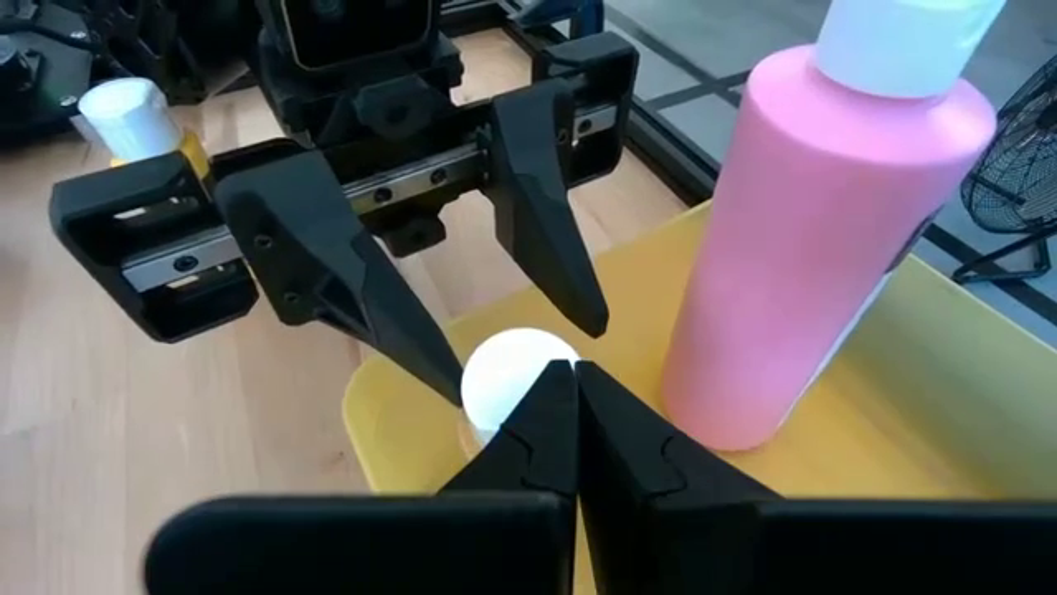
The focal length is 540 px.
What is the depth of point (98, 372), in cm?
23.8
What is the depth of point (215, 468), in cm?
20.7
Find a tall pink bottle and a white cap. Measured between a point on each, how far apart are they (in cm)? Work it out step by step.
Tall pink bottle: at (864, 131), depth: about 9.7 cm
White cap: at (897, 43), depth: about 9.2 cm
Difference in the image plane: about 1.4 cm
Depth difference = 9.7 - 9.2 = 0.5 cm
Distance = sqrt(difference in the image plane^2 + depth difference^2) = sqrt(1.4^2 + 0.5^2) = 1.5 cm
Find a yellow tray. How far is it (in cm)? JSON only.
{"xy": [922, 418], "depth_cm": 19.6}
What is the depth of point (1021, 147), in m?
1.340
